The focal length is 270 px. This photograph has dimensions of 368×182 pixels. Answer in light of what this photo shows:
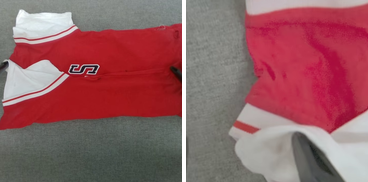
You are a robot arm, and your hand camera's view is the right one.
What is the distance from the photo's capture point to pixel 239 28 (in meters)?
0.178

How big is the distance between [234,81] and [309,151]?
8.8 cm

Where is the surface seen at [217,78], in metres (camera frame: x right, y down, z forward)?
(-0.038, -0.008, 0.168)

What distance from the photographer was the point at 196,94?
164 mm

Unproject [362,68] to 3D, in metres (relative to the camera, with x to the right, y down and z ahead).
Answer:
(0.051, -0.014, 0.167)

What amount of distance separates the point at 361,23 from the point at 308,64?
3.9 cm

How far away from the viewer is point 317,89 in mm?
163

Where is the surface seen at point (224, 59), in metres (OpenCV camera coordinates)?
(-0.034, -0.021, 0.172)

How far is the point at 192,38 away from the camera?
0.172 metres

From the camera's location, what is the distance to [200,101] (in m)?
0.163

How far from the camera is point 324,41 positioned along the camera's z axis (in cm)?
16.7

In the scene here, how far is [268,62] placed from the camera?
16.1cm

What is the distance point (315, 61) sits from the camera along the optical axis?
0.167 metres

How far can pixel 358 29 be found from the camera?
0.169 metres
